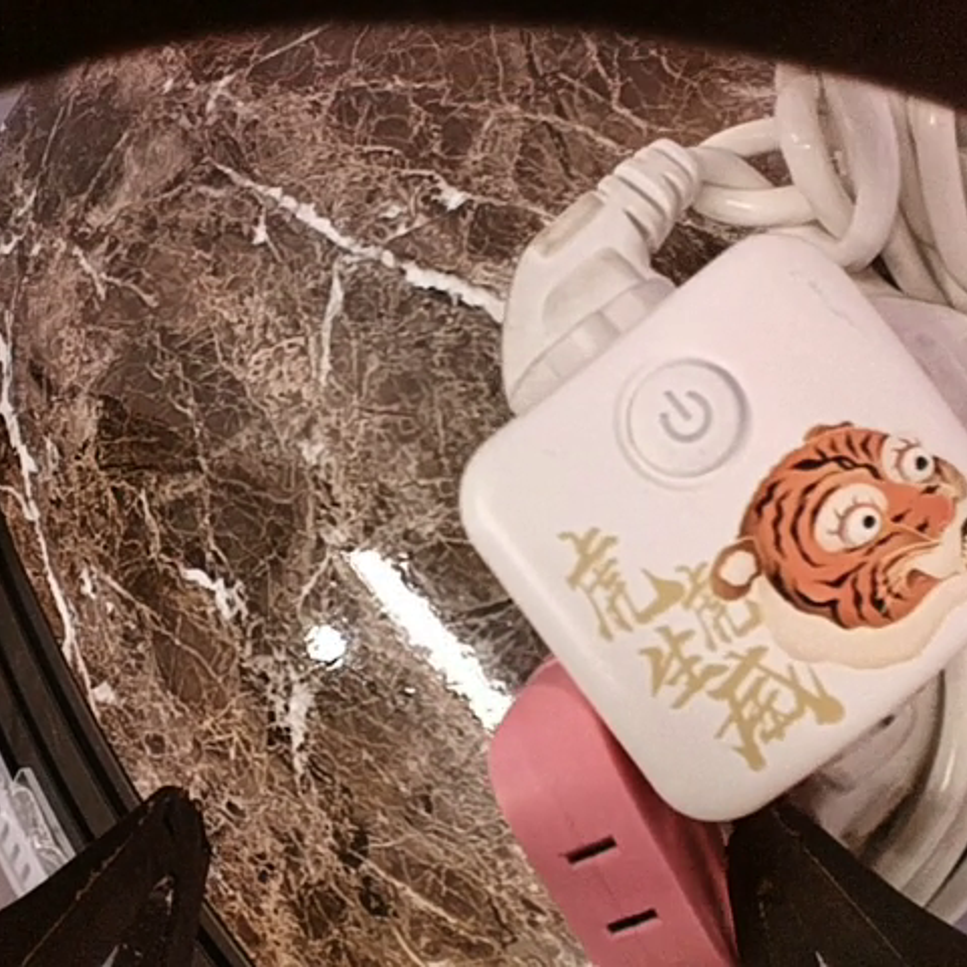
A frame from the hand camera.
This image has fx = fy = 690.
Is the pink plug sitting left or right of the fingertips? Right, as far as I can tell.
